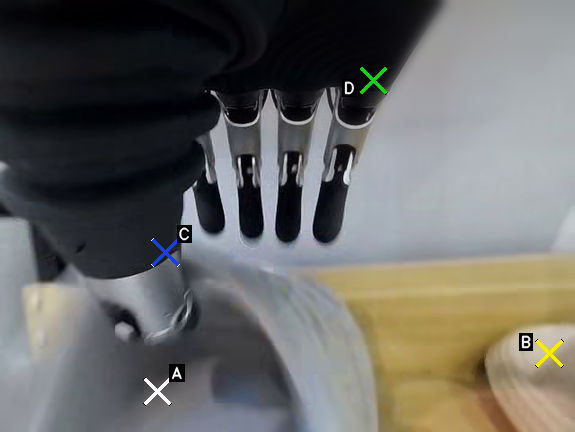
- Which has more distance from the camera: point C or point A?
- point A
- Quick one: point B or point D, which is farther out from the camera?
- point B
